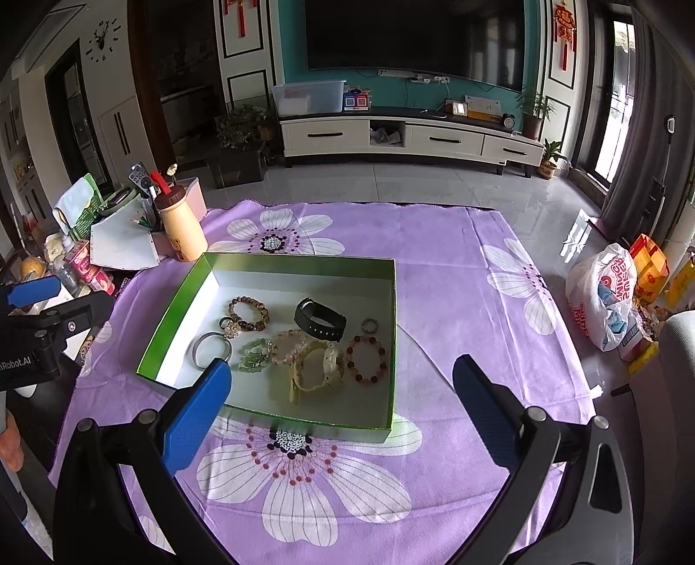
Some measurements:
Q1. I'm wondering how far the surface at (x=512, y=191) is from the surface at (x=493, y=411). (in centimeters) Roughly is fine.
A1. In the real scene, the surface at (x=493, y=411) and the surface at (x=512, y=191) are separated by 206 centimeters, point to point.

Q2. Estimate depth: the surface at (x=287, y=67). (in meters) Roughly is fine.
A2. The camera is separated from the surface at (x=287, y=67) by 1.47 meters.

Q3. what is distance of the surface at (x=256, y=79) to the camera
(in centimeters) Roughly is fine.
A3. In this image, the depth of the surface at (x=256, y=79) is roughly 151 centimeters.

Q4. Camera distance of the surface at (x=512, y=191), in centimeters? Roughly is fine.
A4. The distance from the camera to the surface at (x=512, y=191) is 160 centimeters.

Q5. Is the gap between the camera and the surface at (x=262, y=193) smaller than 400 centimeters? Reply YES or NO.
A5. YES.

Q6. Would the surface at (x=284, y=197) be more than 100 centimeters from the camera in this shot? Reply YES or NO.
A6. YES.

